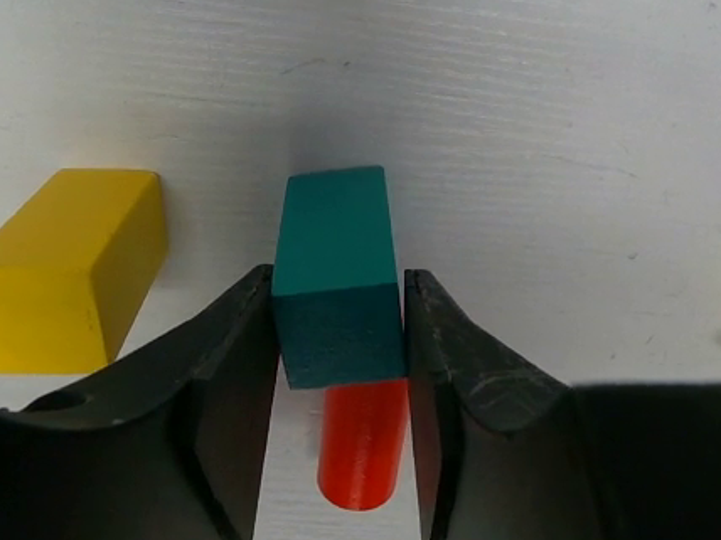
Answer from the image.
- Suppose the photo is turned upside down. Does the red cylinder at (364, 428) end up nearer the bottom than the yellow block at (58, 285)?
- no
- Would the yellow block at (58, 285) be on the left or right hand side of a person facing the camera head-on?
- right
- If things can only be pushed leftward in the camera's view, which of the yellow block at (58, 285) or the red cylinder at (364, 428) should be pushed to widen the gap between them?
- the yellow block
